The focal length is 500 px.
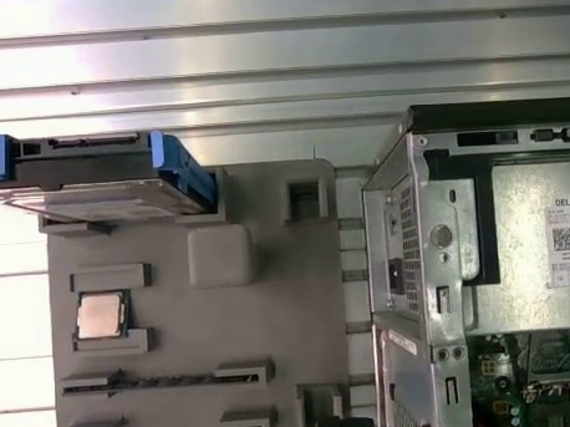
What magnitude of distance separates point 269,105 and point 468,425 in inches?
10.82

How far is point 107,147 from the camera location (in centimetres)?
23.0

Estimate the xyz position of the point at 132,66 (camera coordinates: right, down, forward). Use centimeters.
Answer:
(-11.8, -11.3, 39.8)

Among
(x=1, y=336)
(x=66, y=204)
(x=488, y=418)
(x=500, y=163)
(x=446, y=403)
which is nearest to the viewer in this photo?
(x=446, y=403)

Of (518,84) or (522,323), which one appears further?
(518,84)

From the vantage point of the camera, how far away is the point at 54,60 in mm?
401

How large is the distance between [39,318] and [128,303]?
7.3cm

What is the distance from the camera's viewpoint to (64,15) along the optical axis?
40.5 centimetres

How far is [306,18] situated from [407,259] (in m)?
0.226

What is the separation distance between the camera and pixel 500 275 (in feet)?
0.703

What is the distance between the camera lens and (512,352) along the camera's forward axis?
34.4 cm

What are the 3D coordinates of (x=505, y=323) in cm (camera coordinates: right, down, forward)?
(9.9, 4.9, 21.2)

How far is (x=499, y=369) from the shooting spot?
0.343 m

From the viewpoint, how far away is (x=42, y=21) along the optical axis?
405 millimetres

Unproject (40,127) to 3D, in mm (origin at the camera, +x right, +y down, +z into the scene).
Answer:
(-188, -66, 395)

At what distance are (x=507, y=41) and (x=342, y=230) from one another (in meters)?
0.200

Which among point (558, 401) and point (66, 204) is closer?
point (66, 204)

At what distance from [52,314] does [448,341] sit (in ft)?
0.969

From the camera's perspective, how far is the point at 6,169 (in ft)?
0.745

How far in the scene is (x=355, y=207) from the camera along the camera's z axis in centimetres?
37.9

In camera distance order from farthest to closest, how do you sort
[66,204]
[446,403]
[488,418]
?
[488,418], [66,204], [446,403]

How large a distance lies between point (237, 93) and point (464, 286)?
24.7 cm

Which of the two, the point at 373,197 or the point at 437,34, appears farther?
the point at 437,34
